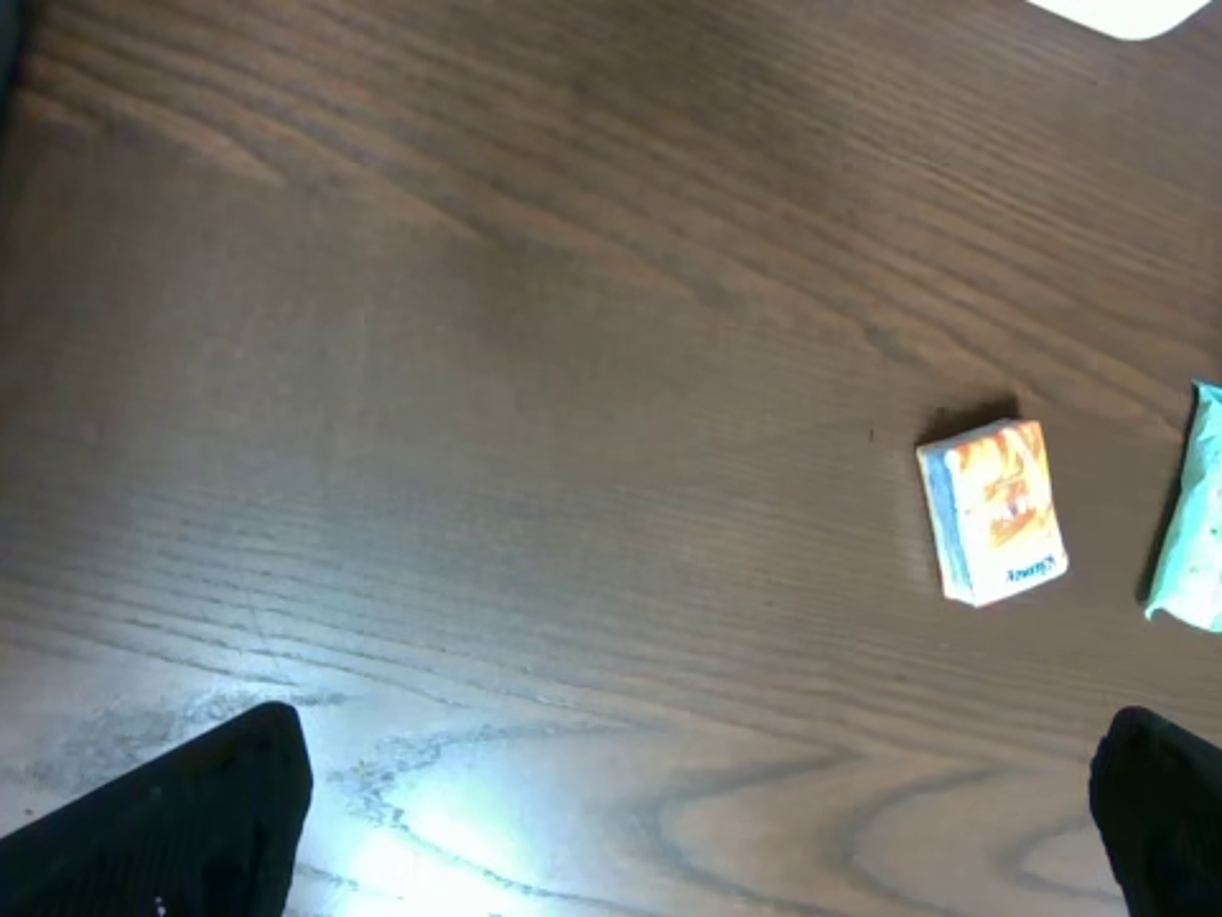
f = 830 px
### Compared with the right side of the image, does the left side show more or less of the packet at (x=986, y=475)?
less

### Would the horizontal pixel coordinate of the centre be larger than that of the packet at (x=986, y=475)?
no

